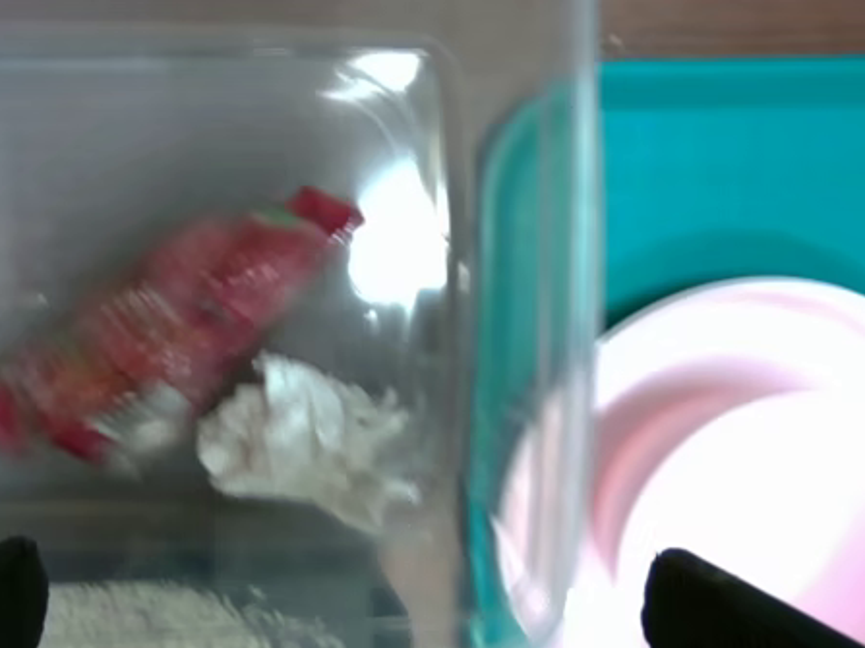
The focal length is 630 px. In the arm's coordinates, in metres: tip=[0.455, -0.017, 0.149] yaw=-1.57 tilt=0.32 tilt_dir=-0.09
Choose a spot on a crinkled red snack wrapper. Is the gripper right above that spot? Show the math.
Crinkled red snack wrapper: pixel (103, 387)
Spot straight below the gripper: (334, 405)
Error right in the picture ≈ -0.082 m
Error up in the picture ≈ 0.002 m
Picture right, in the arm's axes = (cos(yaw), sin(yaw)) = (cos(-1.57), sin(-1.57)) = (0.001, -1.000)
Picture up, in the arm's axes = (-sin(yaw), cos(yaw)) = (1.000, 0.001)
Move = error right × picture right + error up × picture up = -0.082 × (0.001, -1.000) + 0.002 × (1.000, 0.001) = (0.002, 0.082) m
Goal = tip + move = (0.455, -0.017) + (0.002, 0.082) = (0.457, 0.065) m
Length of the move = √(0.002² + 0.082²) = 0.082 m
Lined up (within 0.02 m)? 0.082 ≥ 0.02, so no
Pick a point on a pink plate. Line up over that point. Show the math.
Pink plate: pixel (782, 395)
Spot straight below the gripper: (334, 405)
Error right in the picture ≈ 0.143 m
Error up in the picture ≈ 0.006 m
Picture right, in the arm's axes = (cos(yaw), sin(yaw)) = (cos(-1.57), sin(-1.57)) = (0.001, -1.000)
Picture up, in the arm's axes = (-sin(yaw), cos(yaw)) = (1.000, 0.001)
Move = error right × picture right + error up × picture up = 0.143 × (0.001, -1.000) + 0.006 × (1.000, 0.001) = (0.006, -0.143) m
Goal = tip + move = (0.455, -0.017) + (0.006, -0.143) = (0.461, -0.160) m
Length of the move = √(0.006² + (-0.143)²) = 0.143 m
Lined up before the move (within 0.02 m)? 0.143 ≥ 0.02, so no
